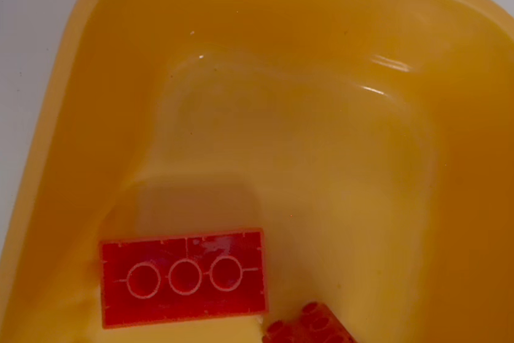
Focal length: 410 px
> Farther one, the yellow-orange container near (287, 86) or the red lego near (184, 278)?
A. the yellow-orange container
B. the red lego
A
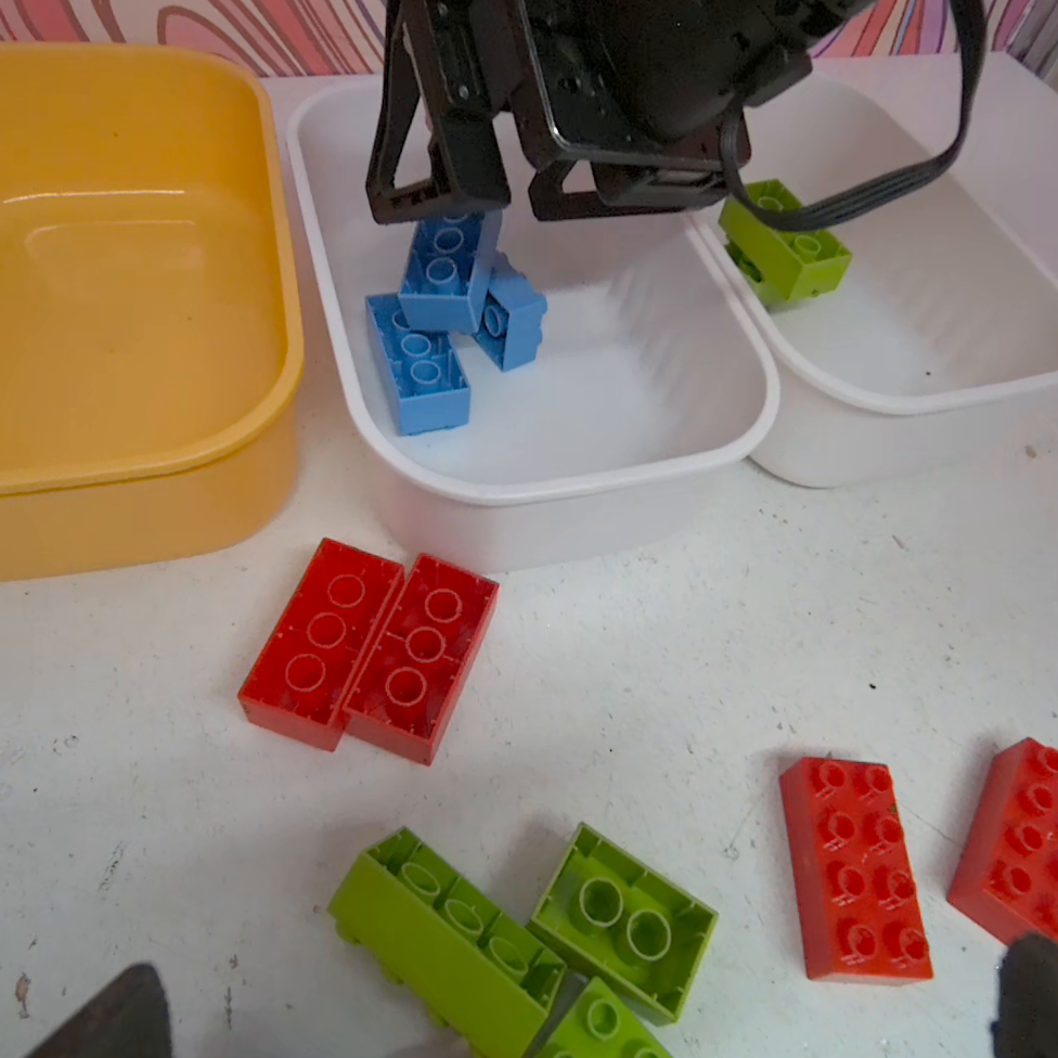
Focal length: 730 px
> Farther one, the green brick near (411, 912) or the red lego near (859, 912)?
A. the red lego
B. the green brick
A
